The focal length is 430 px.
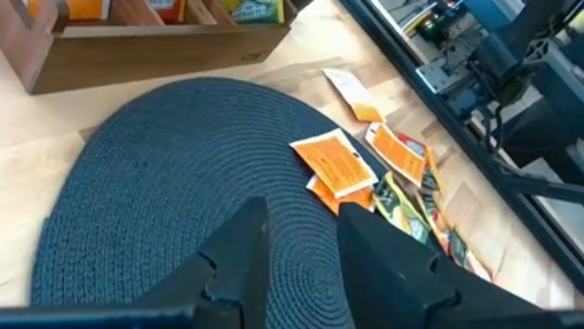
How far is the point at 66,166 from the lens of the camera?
0.24 metres

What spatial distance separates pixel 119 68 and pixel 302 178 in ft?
0.57

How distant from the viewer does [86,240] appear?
22.5 centimetres

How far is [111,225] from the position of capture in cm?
23.9

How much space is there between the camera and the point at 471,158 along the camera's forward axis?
676 millimetres

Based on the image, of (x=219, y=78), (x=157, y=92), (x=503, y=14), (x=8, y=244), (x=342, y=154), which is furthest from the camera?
(x=503, y=14)

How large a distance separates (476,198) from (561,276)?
183mm

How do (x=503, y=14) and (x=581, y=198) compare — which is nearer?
(x=581, y=198)

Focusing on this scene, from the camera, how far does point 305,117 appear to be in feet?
1.41

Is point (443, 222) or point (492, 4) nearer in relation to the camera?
point (443, 222)

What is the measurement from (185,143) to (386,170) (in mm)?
247

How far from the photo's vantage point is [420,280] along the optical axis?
6.9cm

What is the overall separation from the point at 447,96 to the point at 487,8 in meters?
0.41

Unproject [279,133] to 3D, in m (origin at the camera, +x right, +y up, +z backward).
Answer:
(-0.011, 0.029, -0.389)

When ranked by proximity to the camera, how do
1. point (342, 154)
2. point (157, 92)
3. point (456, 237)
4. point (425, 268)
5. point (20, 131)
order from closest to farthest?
point (425, 268)
point (20, 131)
point (157, 92)
point (342, 154)
point (456, 237)

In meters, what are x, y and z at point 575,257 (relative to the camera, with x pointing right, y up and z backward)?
(0.432, -0.141, -0.687)

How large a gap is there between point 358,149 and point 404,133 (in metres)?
0.13

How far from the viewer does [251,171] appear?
1.106ft

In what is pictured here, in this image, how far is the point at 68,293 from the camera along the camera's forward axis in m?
0.20

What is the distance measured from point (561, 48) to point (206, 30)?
1.09 metres

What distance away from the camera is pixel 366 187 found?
42.3cm

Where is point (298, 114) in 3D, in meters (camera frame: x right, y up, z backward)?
(0.006, 0.050, -0.426)

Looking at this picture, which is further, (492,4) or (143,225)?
(492,4)
